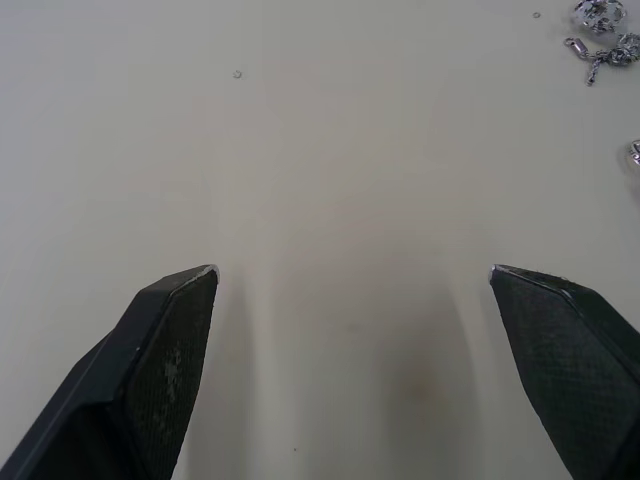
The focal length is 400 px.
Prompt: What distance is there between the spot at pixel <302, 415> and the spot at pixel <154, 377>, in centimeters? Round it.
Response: Just about 5cm.

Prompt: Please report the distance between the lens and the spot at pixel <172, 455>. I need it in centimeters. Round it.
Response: About 7cm.

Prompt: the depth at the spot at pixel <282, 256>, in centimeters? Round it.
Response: I'd say 12cm.

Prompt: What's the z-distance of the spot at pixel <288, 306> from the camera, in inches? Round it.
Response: I'd say 5in.

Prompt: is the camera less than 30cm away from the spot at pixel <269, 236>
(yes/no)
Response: Yes

